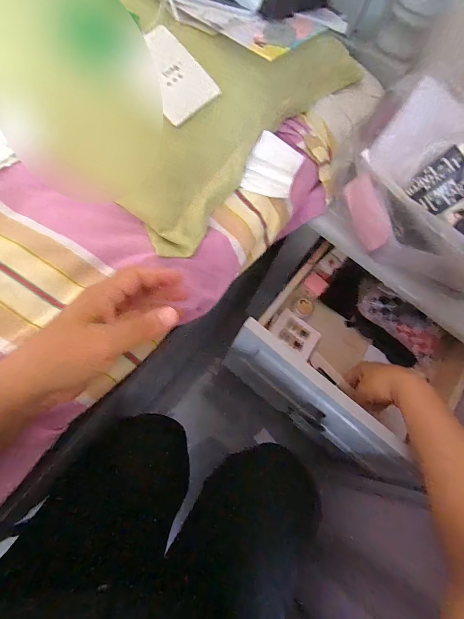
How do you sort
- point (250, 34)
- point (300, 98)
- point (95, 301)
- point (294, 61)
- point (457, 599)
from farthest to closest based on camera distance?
point (300, 98), point (294, 61), point (250, 34), point (457, 599), point (95, 301)

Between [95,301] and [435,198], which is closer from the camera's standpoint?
[95,301]

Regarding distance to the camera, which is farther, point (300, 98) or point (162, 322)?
point (300, 98)

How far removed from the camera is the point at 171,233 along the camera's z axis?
34.0 cm

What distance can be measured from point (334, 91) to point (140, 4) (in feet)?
0.978

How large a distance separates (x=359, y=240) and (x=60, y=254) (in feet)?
1.192

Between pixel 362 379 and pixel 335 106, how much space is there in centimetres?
42.9

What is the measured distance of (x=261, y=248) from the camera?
42.0 centimetres

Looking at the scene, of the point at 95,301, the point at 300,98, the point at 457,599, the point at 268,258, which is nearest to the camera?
the point at 95,301

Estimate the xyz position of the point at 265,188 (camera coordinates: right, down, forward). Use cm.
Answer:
(4.3, -15.5, 39.6)

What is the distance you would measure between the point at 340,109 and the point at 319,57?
8.6 cm

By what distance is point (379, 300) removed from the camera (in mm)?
553

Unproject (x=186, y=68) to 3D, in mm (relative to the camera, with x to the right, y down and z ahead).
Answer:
(-47, -253, 326)

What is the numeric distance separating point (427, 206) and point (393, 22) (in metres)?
0.412

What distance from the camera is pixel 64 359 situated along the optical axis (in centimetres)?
21.1

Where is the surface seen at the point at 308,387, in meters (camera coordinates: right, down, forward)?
(0.105, 0.106, 0.426)

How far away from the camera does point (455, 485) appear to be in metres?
0.289

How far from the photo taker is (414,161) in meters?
0.336

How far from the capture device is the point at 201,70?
329 mm

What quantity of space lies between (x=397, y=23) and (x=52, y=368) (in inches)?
28.87

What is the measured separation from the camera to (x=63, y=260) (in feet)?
0.991

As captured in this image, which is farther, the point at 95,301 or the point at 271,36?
the point at 271,36

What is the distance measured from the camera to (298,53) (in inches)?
15.20
